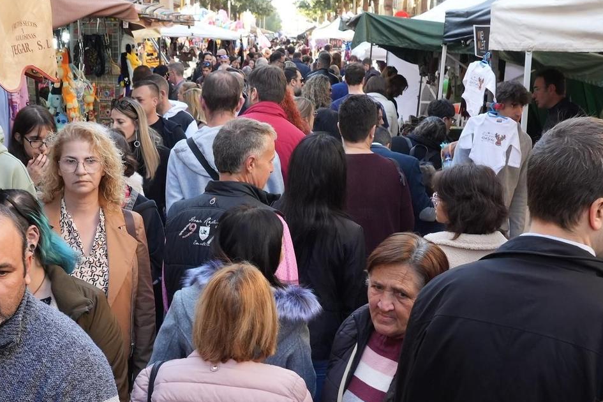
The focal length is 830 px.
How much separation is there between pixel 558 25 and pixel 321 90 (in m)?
4.01

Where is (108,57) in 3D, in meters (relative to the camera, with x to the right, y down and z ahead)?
(-3.63, -2.66, 15.76)

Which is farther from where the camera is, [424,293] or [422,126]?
[422,126]

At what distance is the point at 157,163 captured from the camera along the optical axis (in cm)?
686

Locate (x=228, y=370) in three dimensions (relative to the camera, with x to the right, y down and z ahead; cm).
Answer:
(-23, 52, 253)

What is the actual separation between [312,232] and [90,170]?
1.10 meters

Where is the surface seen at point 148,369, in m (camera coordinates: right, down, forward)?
(-0.49, 0.54, 2.63)

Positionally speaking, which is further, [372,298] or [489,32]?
[489,32]

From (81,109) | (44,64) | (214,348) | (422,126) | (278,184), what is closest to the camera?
(214,348)

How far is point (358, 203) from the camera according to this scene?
5.18 meters

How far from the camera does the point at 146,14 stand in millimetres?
16645

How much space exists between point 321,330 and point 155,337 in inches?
31.1

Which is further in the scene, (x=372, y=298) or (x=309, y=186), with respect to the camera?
(x=309, y=186)

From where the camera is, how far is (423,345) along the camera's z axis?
7.06ft

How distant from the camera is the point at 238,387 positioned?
8.21ft

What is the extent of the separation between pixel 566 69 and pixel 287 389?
8456 mm

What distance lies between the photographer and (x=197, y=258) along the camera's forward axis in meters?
3.90

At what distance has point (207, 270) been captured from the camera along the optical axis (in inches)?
128

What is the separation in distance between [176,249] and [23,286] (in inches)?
67.2

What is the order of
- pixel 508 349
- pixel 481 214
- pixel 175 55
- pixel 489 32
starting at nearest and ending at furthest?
pixel 508 349
pixel 481 214
pixel 489 32
pixel 175 55

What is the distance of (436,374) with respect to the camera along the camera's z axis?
2112 millimetres

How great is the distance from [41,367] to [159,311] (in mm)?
2675

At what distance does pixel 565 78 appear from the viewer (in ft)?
29.8
